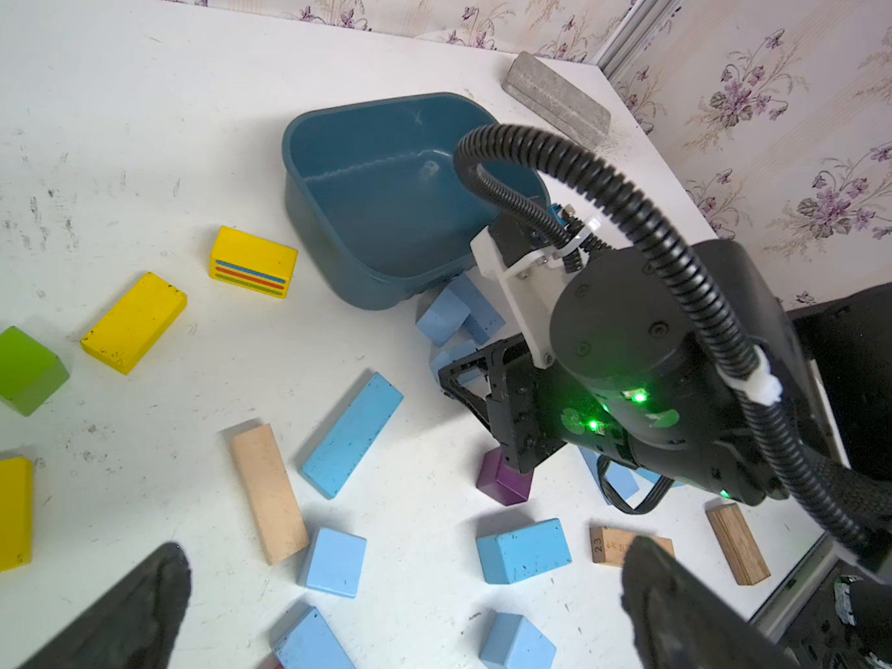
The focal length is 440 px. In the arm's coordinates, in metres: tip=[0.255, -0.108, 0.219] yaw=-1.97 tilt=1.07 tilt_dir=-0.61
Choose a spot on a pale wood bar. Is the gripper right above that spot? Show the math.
Pale wood bar: at (269, 493)
Where the gripper would land: (283, 589)
Gap right in the picture: about -0.017 m
Gap up in the picture: about 0.047 m
Picture right, in the arm's axes = (cos(yaw), sin(yaw)) = (cos(-1.97), sin(-1.97)) = (-0.389, -0.921)
Picture up, in the arm's axes = (-sin(yaw), cos(yaw)) = (0.921, -0.389)
Move = gap right * picture right + gap up * picture up = -0.017 * (-0.389, -0.921) + 0.047 * (0.921, -0.389) = (0.050, -0.003) m
New position = tip + move = (0.255, -0.108) + (0.050, -0.003) = (0.305, -0.111) m
Length of the move = sqrt(0.050^2 + (-0.003)^2) = 0.050 m
Lined up (within 0.02 m)? 0.050 >= 0.02, so no
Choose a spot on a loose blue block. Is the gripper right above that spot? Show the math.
Loose blue block: at (334, 562)
Where the gripper would land: (283, 589)
Gap right in the picture: about 0.024 m
Gap up in the picture: about 0.012 m
Picture right, in the arm's axes = (cos(yaw), sin(yaw)) = (cos(-1.97), sin(-1.97)) = (-0.389, -0.921)
Picture up, in the arm's axes = (-sin(yaw), cos(yaw)) = (0.921, -0.389)
Move = gap right * picture right + gap up * picture up = 0.024 * (-0.389, -0.921) + 0.012 * (0.921, -0.389) = (0.002, -0.027) m
New position = tip + move = (0.255, -0.108) + (0.002, -0.027) = (0.257, -0.135) m
Length of the move = sqrt(0.002^2 + (-0.027)^2) = 0.027 m
Lined up (within 0.02 m)? 0.027 >= 0.02, so no
